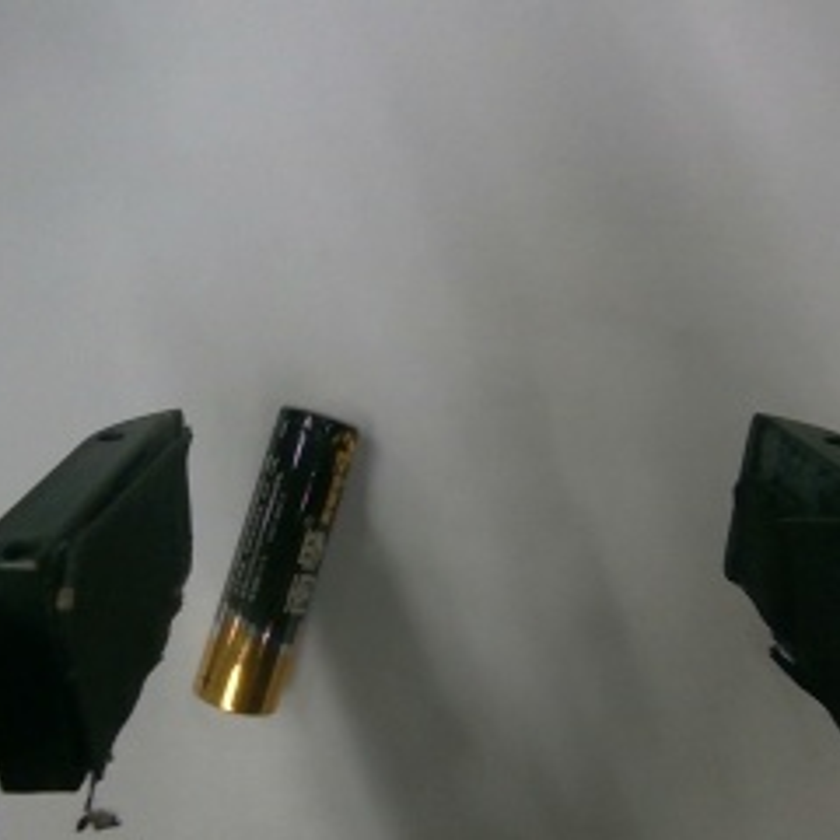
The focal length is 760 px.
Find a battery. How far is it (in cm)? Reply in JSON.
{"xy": [316, 442], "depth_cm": 12.5}
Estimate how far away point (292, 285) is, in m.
0.140
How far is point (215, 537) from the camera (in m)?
0.135
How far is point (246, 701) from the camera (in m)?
0.120
